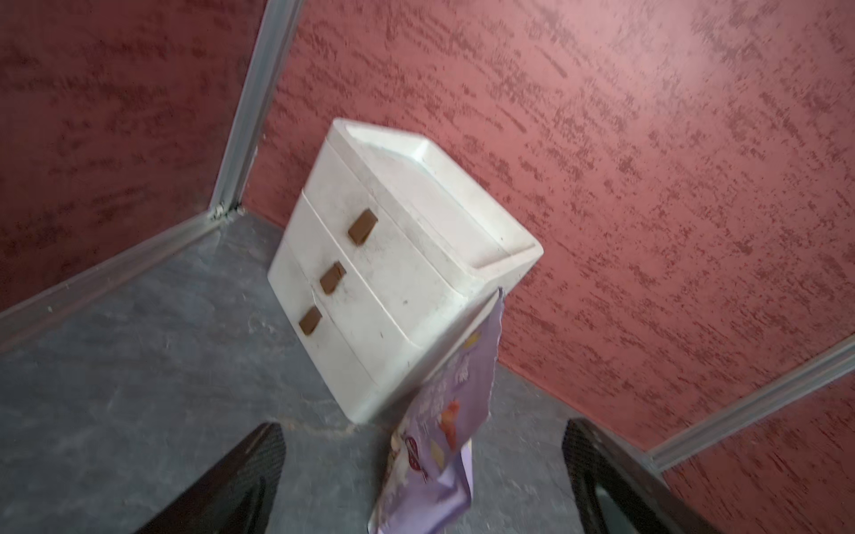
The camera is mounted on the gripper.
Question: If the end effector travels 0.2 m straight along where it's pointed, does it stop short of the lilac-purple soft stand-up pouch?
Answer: no

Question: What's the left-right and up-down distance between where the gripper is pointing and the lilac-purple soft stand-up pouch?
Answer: 0.002 m to the right; 0.220 m down

